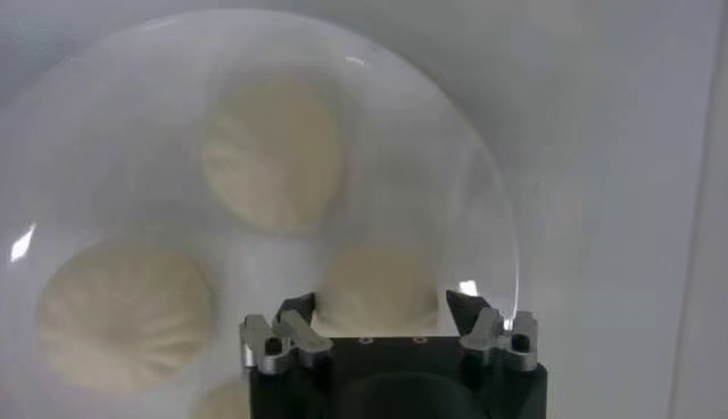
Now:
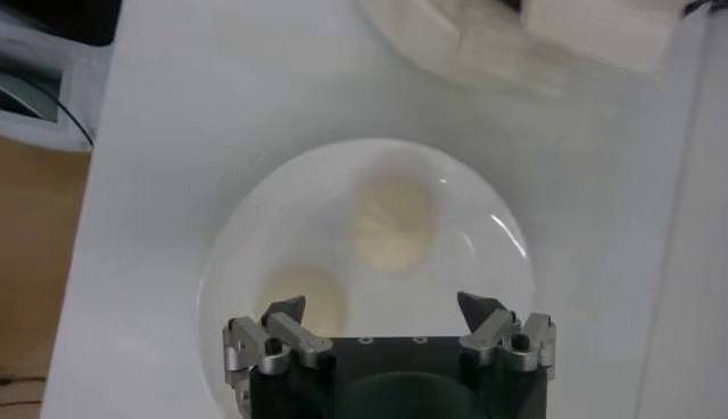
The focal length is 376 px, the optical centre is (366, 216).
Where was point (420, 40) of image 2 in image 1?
out of view
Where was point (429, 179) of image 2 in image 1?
[333, 73]
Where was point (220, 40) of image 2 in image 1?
out of view
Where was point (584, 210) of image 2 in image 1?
[585, 114]
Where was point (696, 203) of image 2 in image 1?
out of view
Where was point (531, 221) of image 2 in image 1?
[507, 135]
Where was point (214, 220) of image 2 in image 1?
out of view
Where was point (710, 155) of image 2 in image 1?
out of view
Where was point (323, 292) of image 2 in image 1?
[177, 269]
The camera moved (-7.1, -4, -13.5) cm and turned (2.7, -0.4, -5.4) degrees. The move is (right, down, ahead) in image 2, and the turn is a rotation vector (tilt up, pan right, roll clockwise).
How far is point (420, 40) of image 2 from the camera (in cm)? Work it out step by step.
In image 1: out of view, so can't triangulate
Depth ≈ 36.3 cm
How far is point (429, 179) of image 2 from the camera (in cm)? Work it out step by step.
In image 1: (333, 73)
Lens distortion: small
Corrected for the turn = (333, 73) rotated by (-2.7, 0.4, 5.4) degrees = (349, 91)
Shift in y = 91 − 179 = -88 px
Pixels from centre = 91 − 216 = -125 px
Depth = (focal length × move down − pixels from centre × move ahead) / shift = (376 × (-4) − (-125) × (-13.5)) / (-88) = (-1504 − 1687.5) / (-88) = -3191.5 / (-88) = 36.3 cm
